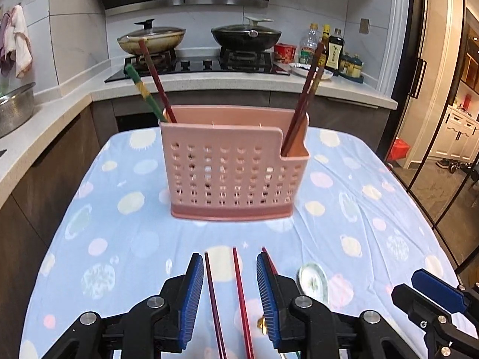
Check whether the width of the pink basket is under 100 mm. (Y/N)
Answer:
N.
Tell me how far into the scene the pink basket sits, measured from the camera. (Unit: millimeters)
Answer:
275 mm.
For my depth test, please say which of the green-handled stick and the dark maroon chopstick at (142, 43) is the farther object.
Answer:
The dark maroon chopstick.
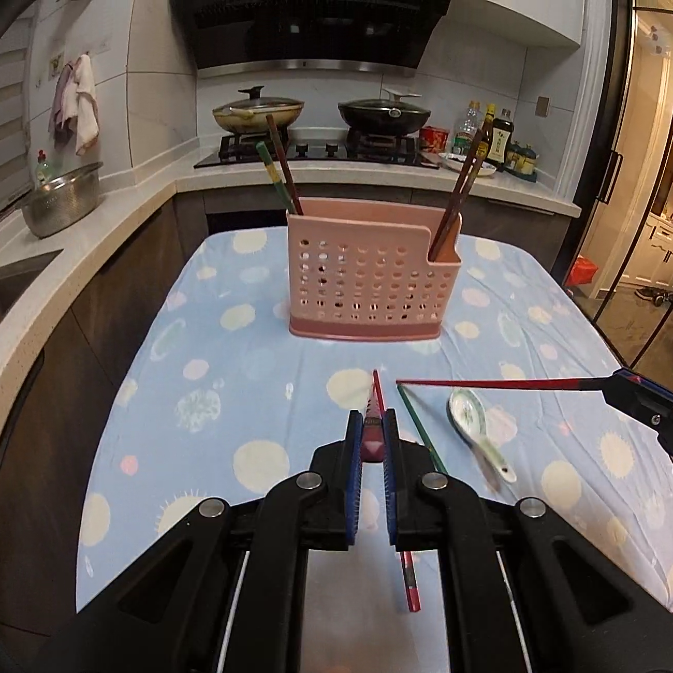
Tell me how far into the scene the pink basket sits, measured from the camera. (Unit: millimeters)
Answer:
319 mm.
